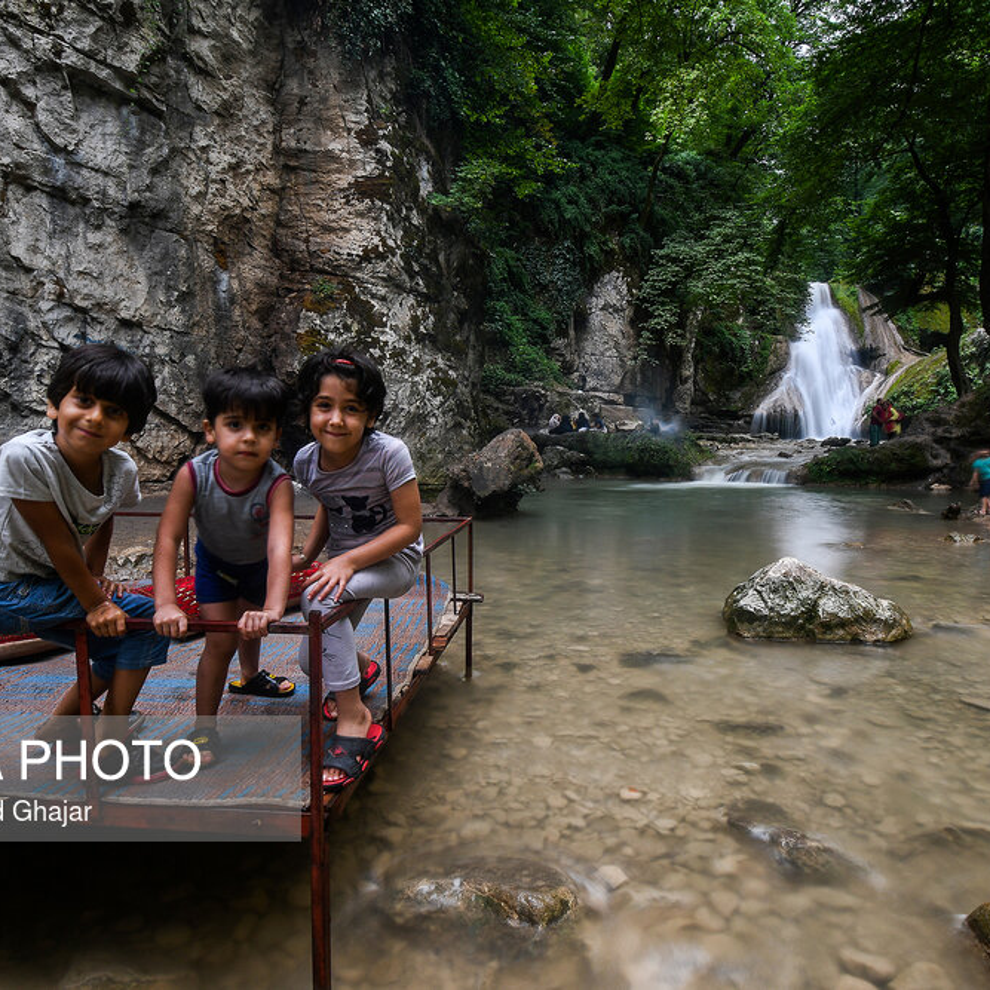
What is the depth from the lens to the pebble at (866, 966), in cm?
189.4
